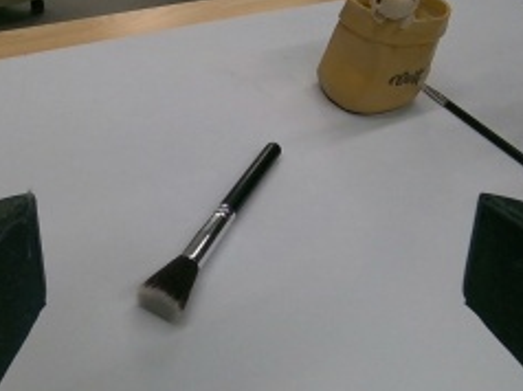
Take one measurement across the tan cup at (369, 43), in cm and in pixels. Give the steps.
Physical size ≈ 7.7 cm
Opposite edges: (334, 29), (429, 68)
Size in the image = √((429 - 334)² + (68 - 29)²) = 103 px
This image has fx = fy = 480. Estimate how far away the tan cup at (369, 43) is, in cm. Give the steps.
Depth = focal length · physical size / size in the image = 480 · 7.7 / 103 = 35.9 cm
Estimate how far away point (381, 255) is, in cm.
27.0
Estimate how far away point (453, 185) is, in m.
0.32
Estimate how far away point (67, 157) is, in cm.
31.6
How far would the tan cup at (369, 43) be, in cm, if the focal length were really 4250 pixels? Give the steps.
Depth = focal length · physical size / size in the image = 4250 · 7.7 / 103 = 317.7 cm
